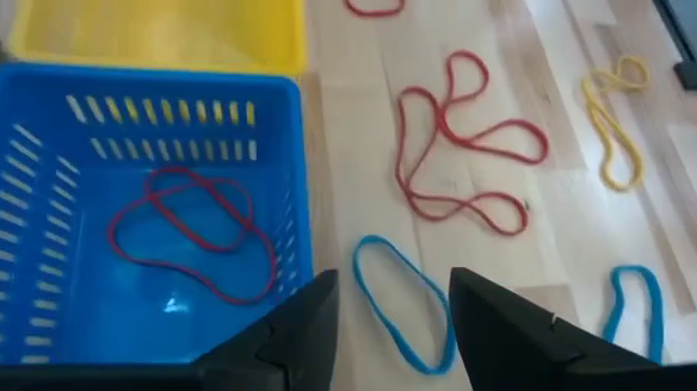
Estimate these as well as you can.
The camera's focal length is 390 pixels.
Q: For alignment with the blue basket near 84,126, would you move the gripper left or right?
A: left
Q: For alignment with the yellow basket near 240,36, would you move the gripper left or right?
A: left
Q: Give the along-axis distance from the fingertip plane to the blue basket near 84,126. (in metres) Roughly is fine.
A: 0.08 metres
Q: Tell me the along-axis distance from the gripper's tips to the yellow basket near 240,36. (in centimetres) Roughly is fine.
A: 17 centimetres
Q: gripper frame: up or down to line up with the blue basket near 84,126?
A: up
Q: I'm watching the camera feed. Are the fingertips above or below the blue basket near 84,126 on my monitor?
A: below
